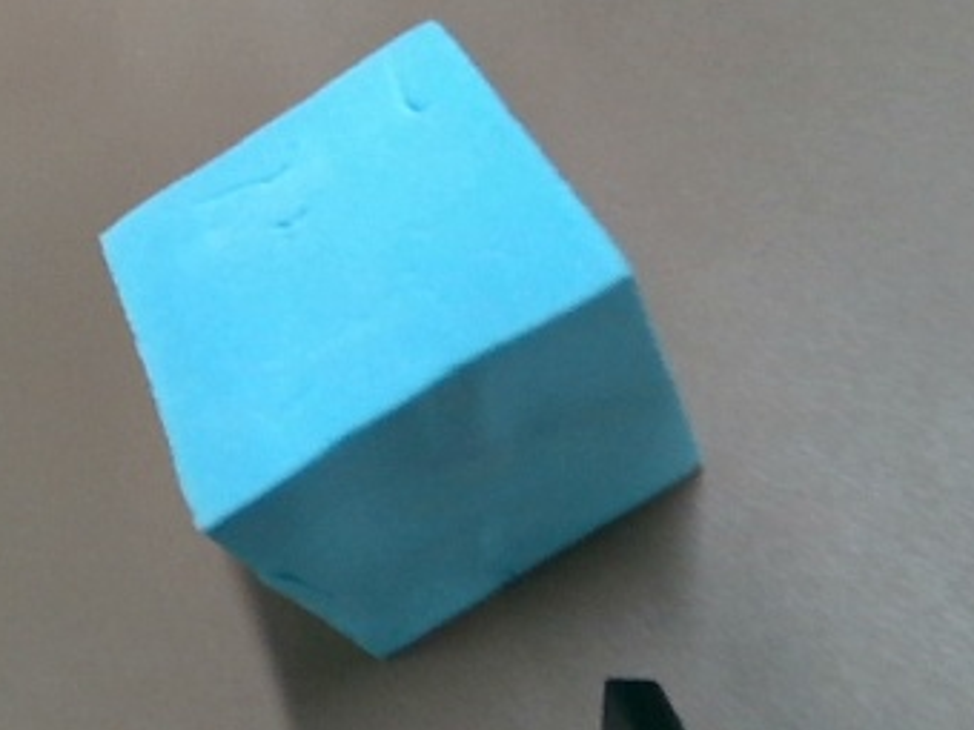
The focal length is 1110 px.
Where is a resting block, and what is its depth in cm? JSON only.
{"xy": [413, 387], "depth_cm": 13.6}
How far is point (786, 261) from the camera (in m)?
0.193
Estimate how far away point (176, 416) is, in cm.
14.8
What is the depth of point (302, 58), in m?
0.272
